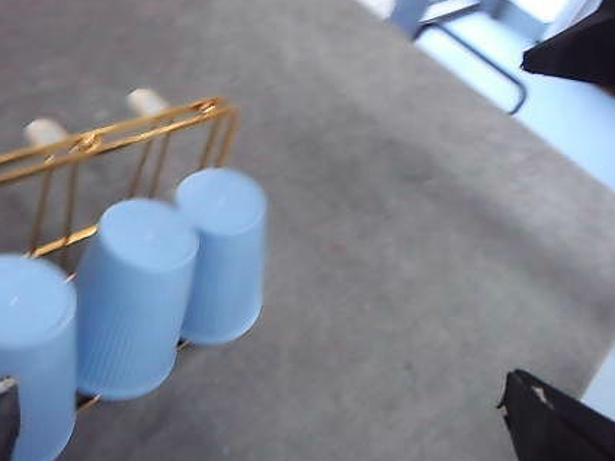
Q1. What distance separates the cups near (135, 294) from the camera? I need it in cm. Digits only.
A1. 36

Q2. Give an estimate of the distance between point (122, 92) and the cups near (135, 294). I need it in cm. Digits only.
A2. 40

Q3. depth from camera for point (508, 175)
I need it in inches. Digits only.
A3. 35

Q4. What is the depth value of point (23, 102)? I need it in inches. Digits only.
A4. 25

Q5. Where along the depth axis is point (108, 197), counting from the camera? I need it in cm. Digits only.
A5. 58

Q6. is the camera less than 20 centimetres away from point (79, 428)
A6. No.

